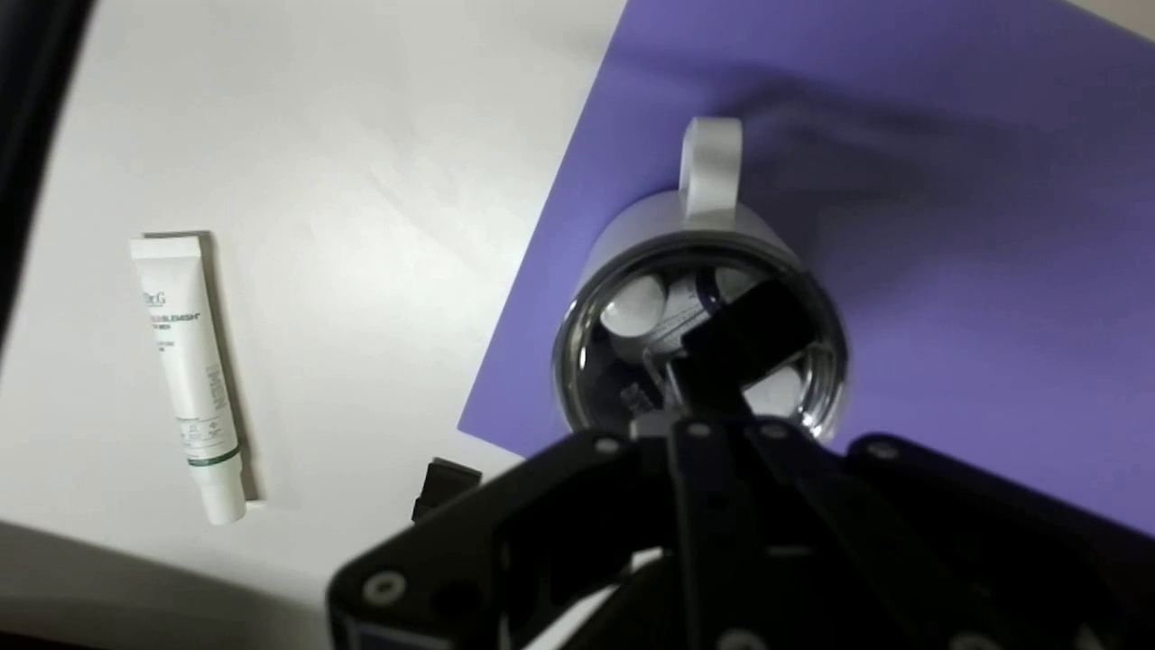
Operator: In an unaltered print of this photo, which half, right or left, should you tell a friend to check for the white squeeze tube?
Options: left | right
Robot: left
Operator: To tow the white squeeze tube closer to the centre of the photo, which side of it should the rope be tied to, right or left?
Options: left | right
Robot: right
